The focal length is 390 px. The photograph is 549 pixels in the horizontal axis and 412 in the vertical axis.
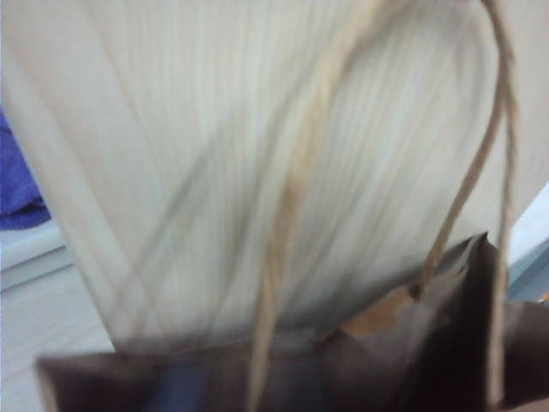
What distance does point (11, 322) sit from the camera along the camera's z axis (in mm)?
234

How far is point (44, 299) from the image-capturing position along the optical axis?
246mm

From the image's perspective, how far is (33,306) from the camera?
24.2cm

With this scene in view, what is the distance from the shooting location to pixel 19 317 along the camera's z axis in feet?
0.778

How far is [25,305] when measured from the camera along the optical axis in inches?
9.55

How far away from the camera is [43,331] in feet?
0.767

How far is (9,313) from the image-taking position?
237 mm

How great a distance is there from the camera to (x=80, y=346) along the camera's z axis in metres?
0.232
